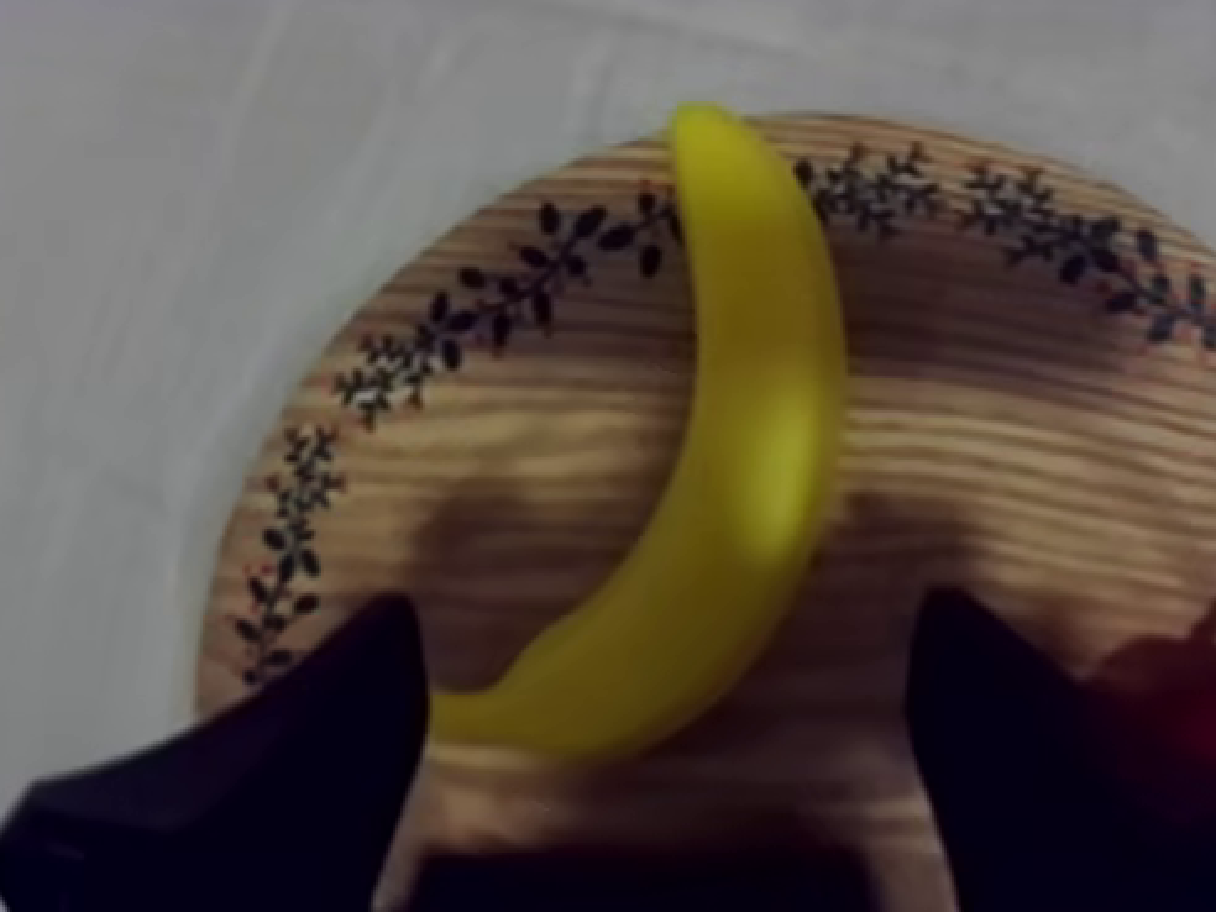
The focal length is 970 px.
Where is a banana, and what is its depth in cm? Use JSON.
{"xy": [752, 404], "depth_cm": 18.4}
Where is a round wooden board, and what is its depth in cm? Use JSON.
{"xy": [1009, 404], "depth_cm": 20.2}
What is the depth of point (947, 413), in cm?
20.6
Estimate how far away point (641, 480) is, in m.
0.214
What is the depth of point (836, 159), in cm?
20.9
